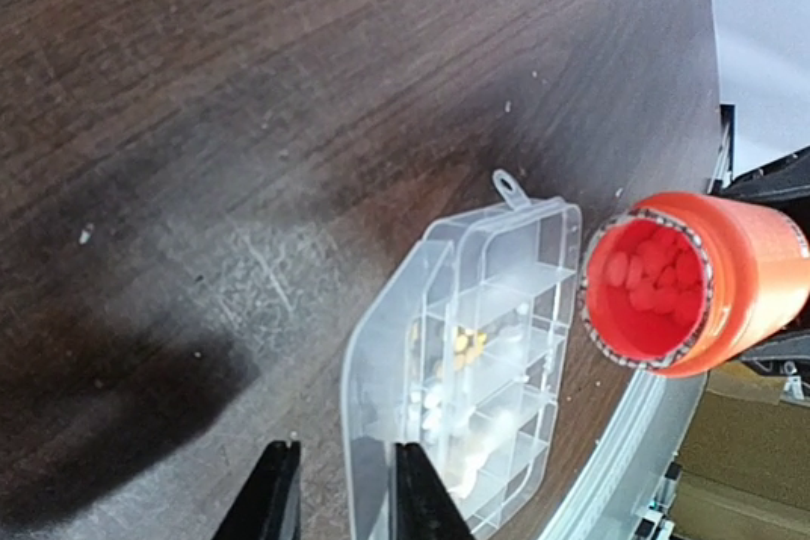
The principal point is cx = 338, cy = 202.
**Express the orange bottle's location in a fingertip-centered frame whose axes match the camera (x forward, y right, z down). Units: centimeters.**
(0.8, 8.3, -3.5)

